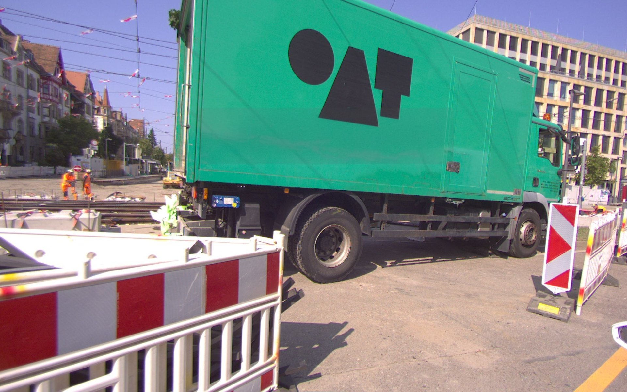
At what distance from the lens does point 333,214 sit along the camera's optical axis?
4575 millimetres

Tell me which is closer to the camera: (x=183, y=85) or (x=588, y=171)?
(x=183, y=85)

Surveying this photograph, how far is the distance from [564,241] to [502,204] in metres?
2.37

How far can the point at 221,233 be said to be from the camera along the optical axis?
13.1 ft

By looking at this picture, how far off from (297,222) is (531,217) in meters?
3.19

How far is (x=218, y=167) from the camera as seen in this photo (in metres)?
3.71

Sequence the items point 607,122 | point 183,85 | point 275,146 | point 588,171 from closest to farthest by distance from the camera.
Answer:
point 183,85, point 275,146, point 588,171, point 607,122

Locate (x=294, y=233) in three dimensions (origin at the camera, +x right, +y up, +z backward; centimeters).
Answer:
(-29, -45, -431)

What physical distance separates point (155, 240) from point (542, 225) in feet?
17.7

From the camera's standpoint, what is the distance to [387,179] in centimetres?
482

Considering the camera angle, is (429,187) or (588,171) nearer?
(429,187)

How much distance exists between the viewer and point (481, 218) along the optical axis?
6.04 metres

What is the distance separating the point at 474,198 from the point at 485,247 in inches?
44.3

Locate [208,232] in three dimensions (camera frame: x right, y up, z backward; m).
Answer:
(-1.41, -0.43, -4.22)

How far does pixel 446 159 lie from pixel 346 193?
1817mm

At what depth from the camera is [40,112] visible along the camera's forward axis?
54485 millimetres

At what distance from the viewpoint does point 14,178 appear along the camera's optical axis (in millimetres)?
27652

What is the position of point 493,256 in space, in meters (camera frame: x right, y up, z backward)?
(3.31, -1.03, -6.00)

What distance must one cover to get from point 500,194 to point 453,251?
1465 mm

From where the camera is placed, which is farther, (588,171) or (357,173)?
(588,171)

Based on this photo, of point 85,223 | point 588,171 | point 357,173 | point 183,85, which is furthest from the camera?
point 588,171

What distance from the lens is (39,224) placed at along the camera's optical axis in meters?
6.21

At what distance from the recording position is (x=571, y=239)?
405 cm
